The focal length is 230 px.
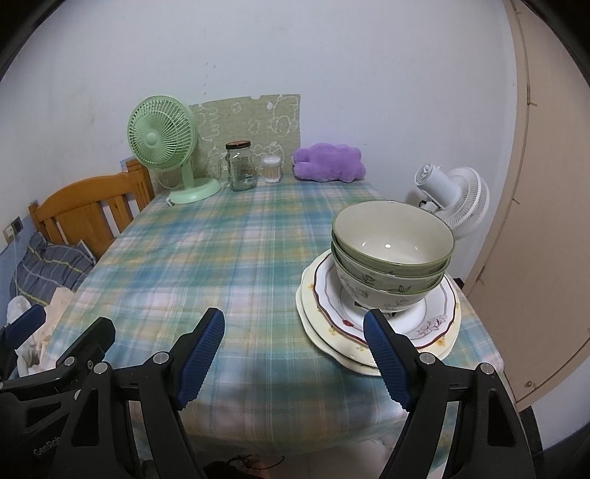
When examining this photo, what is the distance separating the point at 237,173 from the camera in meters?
0.609

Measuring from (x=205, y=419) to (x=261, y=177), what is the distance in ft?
2.319

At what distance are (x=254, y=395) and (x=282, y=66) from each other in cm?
80.4

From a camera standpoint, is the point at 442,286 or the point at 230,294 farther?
the point at 230,294

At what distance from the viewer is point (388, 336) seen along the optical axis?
0.283ft

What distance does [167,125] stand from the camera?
42.3cm

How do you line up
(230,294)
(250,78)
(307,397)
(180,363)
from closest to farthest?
1. (180,363)
2. (307,397)
3. (230,294)
4. (250,78)

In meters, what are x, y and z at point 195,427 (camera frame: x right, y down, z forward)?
(-0.098, 0.177, 0.163)

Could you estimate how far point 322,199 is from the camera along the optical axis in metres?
0.581

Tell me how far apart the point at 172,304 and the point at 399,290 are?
0.299 meters

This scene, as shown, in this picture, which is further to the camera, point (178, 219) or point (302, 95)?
point (302, 95)

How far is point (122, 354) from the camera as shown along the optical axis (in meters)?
0.219

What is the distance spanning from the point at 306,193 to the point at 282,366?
19.03 inches

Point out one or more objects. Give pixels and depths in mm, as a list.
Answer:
- bench [221,258]: 387 mm

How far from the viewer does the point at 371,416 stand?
0.174 metres

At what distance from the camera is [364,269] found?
0.183 metres

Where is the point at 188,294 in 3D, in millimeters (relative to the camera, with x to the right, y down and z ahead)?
(-160, 64, 316)

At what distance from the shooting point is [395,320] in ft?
0.792
